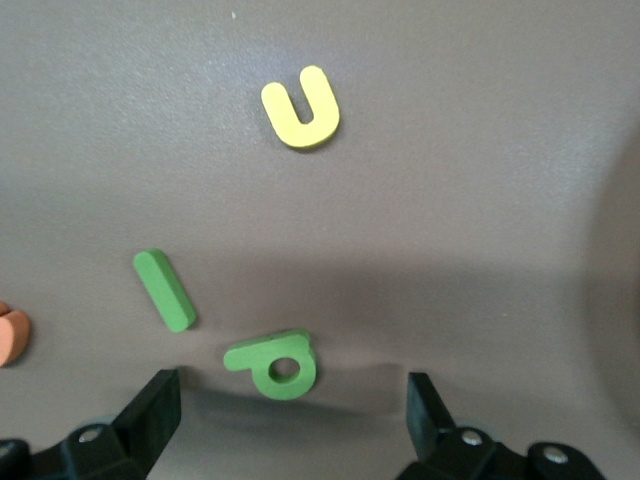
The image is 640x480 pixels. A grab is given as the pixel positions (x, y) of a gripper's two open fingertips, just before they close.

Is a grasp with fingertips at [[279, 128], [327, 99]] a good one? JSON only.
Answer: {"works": false, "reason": "too_narrow"}

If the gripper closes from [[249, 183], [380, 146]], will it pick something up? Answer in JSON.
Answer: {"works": false, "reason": "slips"}

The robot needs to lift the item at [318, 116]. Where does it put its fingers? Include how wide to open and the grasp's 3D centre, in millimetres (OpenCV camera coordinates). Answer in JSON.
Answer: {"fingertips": [[244, 138], [363, 89]], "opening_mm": 46, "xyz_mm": [-7, -46, 138]}

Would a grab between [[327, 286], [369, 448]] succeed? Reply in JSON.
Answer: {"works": false, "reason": "misses"}

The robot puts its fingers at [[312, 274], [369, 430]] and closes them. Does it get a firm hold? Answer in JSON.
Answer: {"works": false, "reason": "misses"}

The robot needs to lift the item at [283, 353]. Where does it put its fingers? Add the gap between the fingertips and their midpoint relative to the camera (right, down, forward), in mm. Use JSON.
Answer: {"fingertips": [[258, 308], [289, 421]], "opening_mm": 47, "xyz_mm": [-19, 48, 149]}

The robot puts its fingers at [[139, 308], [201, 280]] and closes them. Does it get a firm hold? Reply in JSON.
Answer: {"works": true}

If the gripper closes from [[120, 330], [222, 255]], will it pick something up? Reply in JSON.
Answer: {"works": true}

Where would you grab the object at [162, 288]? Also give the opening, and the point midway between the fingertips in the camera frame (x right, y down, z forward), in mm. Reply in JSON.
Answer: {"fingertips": [[131, 307], [204, 270]], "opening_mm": 32, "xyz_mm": [-58, 18, 145]}

